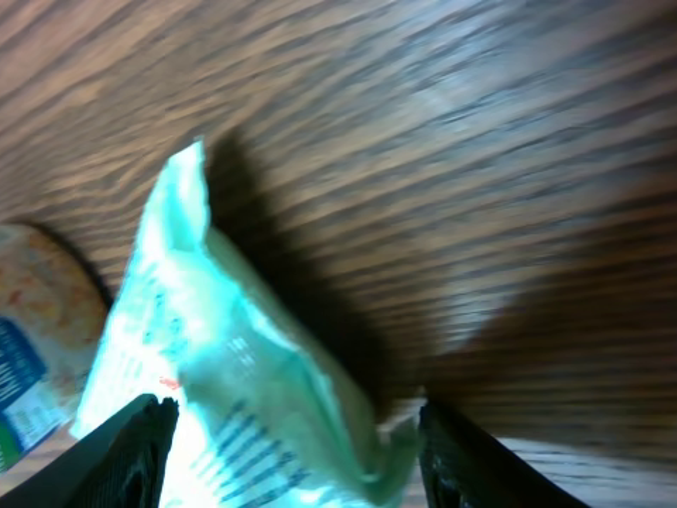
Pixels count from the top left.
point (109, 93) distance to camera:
4.0 inches
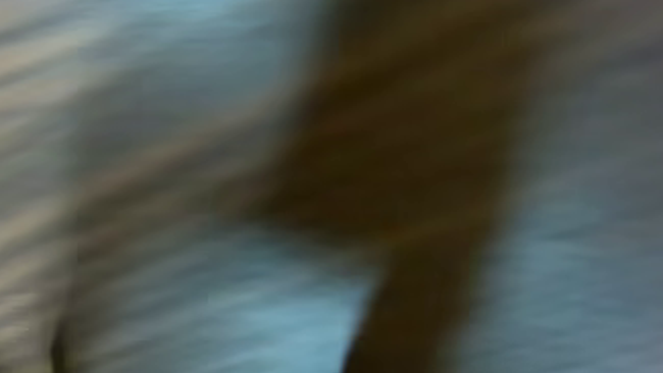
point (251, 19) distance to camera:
2.9 inches
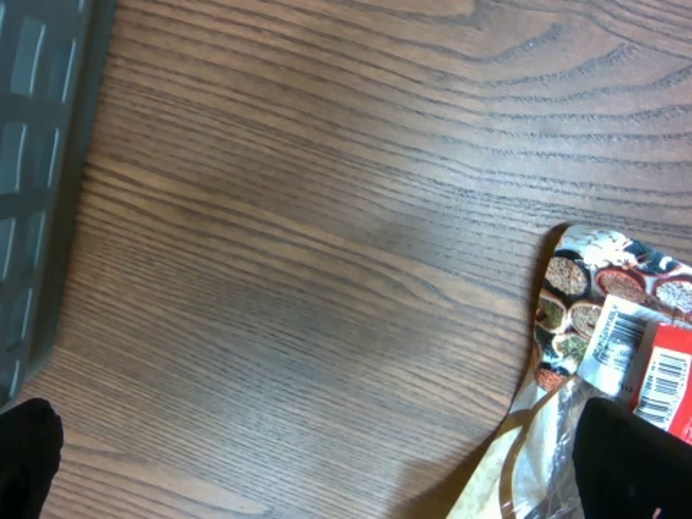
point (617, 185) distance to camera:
8.9 inches
